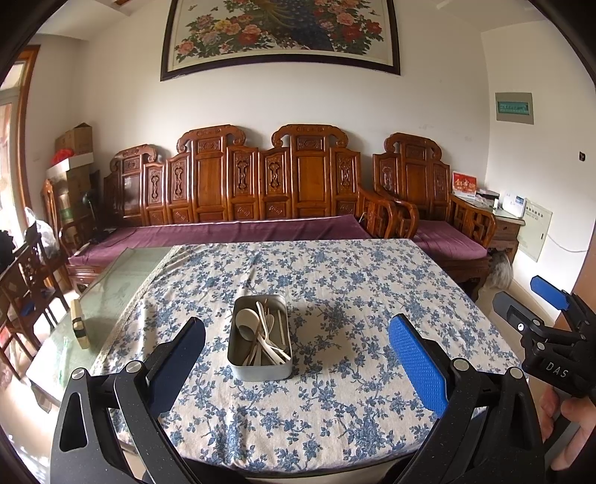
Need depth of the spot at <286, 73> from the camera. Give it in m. 1.24 m
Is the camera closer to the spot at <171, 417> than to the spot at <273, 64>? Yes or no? Yes
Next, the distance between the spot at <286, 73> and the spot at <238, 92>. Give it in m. 0.36 m
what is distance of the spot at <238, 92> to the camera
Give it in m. 1.29 m
